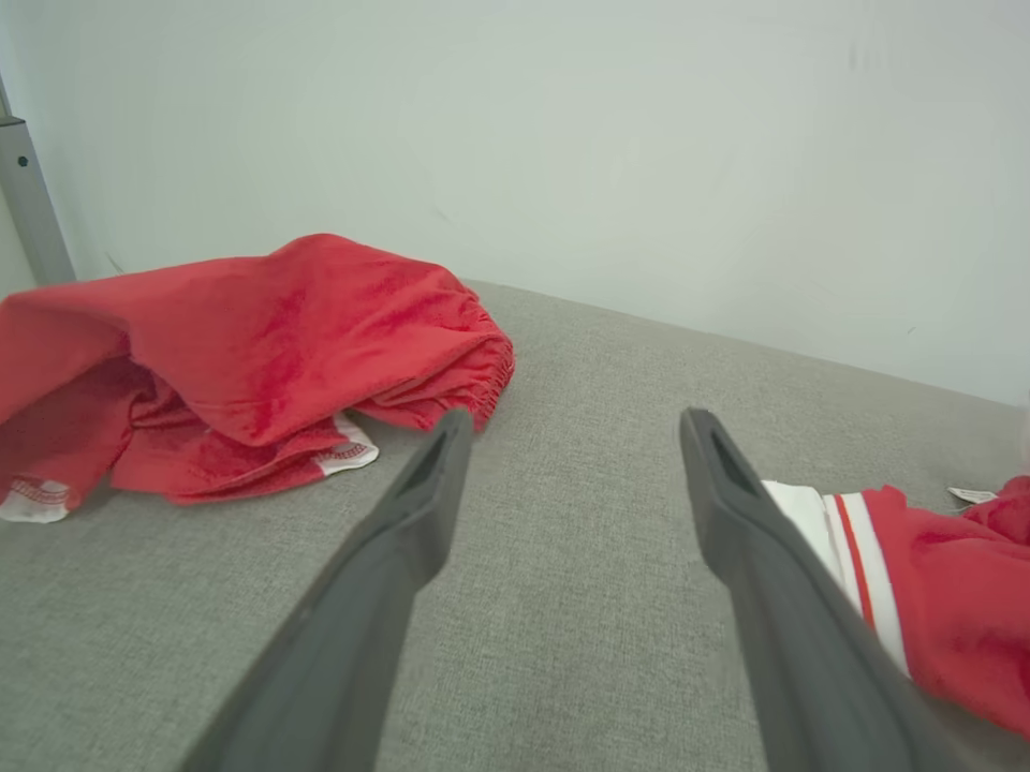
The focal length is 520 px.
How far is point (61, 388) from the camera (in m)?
0.20
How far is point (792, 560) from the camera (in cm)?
7.1
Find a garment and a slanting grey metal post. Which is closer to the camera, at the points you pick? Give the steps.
Garment: at (172, 376), depth ≈ 20.4 cm
Slanting grey metal post: at (5, 130), depth ≈ 53.7 cm
Compare the depths: 20.4 < 53.7
Closer to the camera: garment
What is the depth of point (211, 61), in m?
0.54
